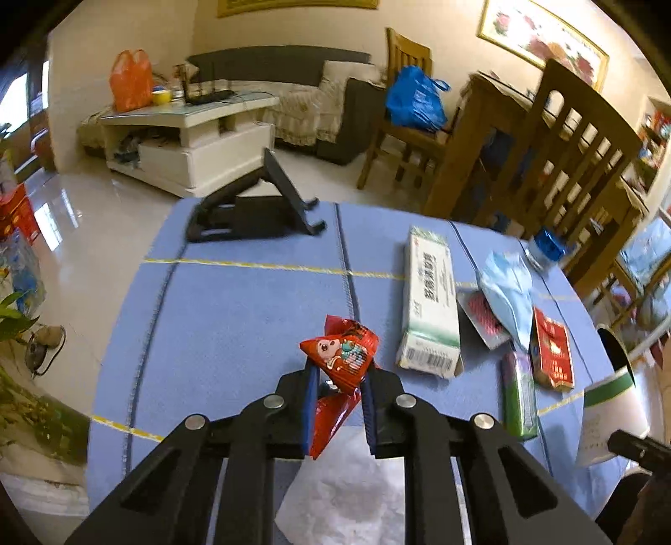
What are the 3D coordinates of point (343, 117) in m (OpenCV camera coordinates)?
(0.037, -0.989, 1.241)

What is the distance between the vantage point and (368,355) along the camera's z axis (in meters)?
0.106

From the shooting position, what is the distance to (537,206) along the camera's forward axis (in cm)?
60.4

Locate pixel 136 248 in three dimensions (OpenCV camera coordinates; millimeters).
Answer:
(-799, -161, 783)

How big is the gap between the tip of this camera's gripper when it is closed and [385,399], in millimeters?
53

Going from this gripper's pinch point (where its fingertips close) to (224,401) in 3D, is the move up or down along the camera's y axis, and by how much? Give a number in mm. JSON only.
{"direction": "down", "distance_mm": 38}

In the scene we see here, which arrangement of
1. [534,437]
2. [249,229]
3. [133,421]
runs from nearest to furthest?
[133,421]
[534,437]
[249,229]

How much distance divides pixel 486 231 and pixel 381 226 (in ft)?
0.633

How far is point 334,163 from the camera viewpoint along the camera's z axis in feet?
4.883

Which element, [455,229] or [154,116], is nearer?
[455,229]

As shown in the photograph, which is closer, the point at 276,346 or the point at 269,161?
the point at 276,346

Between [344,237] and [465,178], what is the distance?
2.216 ft

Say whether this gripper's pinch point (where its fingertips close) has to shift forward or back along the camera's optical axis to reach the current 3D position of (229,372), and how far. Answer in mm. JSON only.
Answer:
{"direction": "forward", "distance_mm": 28}

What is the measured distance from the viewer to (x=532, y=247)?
0.328 m

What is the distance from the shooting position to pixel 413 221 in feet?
1.063

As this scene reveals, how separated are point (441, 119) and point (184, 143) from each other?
3.931ft

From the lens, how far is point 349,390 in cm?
9.9

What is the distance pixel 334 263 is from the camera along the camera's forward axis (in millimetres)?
245

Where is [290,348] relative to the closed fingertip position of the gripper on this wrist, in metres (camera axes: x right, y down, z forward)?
(-0.033, 0.008, 0.049)

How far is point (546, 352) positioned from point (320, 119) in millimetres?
1561

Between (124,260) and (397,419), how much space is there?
107.9cm

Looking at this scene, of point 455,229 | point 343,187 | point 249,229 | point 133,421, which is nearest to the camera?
point 133,421

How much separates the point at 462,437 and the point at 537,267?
15.69 inches

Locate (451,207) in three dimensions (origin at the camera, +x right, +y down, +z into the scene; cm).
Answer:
(39.7, -28.4, 80.3)

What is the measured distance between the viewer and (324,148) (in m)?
1.416

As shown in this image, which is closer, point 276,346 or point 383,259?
point 276,346

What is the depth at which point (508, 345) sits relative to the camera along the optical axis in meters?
0.215
